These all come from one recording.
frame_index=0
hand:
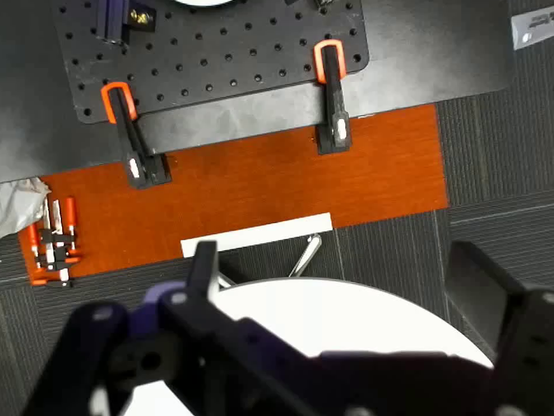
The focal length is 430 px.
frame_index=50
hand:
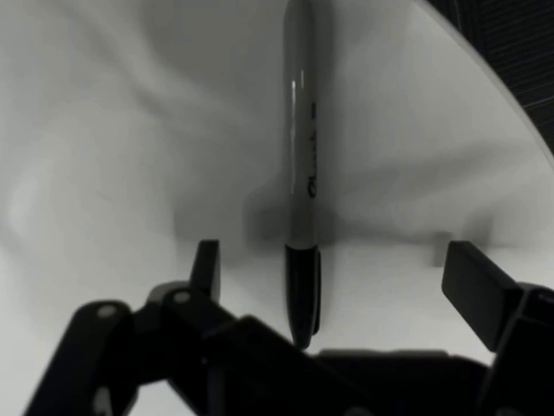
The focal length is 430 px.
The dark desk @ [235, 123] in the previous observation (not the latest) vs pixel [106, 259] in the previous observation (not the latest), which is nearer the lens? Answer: the dark desk @ [235, 123] in the previous observation (not the latest)
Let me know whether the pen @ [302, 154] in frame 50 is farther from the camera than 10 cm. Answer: yes
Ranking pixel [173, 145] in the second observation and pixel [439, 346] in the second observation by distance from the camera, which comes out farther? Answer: pixel [439, 346] in the second observation
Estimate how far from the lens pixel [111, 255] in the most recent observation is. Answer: 17.3 cm
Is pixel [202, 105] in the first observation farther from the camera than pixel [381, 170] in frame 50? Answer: yes
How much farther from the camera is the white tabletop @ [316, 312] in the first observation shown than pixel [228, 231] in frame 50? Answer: 32.8 cm
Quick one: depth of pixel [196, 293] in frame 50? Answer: 11.7 cm
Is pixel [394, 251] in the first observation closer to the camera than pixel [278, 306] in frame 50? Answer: no
